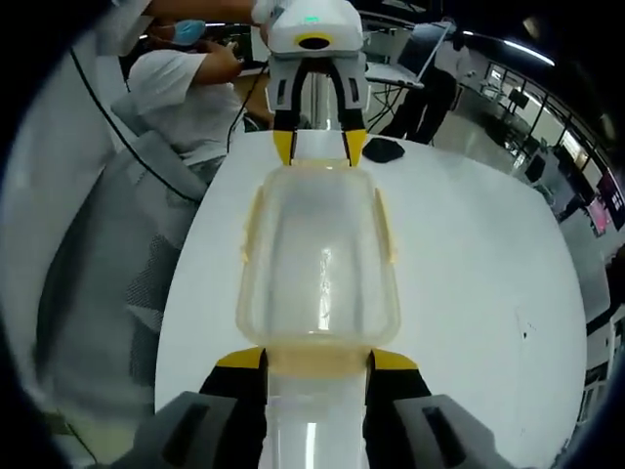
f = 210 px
As seen in the photo, which lies farther from the camera: the seated person located at (190,93) or pixel (145,277)? The seated person located at (190,93)
Give me the range from the camera to pixel (193,207). Measure in m. 0.343 meters
How far is pixel (349,354) from me, looking through this camera (m)? 0.110 meters
How far does the seated person located at (190,93) sit from pixel (145,277) (m)? 0.632 meters
Out of pixel (465,139) and pixel (370,330), which is closer in? Pixel (370,330)
Does the camera see pixel (465,110) at a greater distance than pixel (438,278)? Yes
